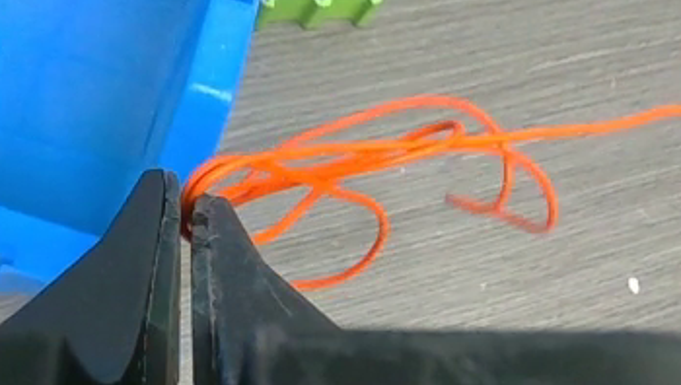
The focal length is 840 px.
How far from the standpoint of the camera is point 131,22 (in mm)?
293

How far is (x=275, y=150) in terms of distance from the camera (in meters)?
0.289

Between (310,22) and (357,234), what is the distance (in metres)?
0.082

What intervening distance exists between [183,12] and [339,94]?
0.066 meters

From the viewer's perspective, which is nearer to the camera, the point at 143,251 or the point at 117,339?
the point at 117,339

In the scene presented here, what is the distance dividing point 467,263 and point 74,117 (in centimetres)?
14.8

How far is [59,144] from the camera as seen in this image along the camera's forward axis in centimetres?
27.1

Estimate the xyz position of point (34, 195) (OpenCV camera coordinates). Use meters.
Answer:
(-0.100, 0.001, 0.263)

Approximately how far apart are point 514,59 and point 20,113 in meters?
0.196

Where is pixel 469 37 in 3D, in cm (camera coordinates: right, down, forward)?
(5.1, -6.3, 34.6)

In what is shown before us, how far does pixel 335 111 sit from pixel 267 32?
0.130 feet

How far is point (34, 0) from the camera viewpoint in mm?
283

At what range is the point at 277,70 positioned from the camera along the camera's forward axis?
1.022ft

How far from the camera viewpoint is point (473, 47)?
346 mm

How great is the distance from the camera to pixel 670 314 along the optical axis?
33.7 cm

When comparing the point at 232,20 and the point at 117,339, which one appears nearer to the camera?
the point at 117,339

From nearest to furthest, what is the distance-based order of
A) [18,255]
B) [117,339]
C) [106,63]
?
[117,339] → [18,255] → [106,63]

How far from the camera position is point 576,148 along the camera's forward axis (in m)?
0.347

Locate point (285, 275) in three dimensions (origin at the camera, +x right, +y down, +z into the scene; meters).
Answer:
(-0.020, 0.028, 0.289)

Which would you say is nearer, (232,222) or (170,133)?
(232,222)

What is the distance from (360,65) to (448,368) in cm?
29.4

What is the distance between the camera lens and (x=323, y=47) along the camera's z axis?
1.056 feet

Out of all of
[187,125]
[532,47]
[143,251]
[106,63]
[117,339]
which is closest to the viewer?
[117,339]
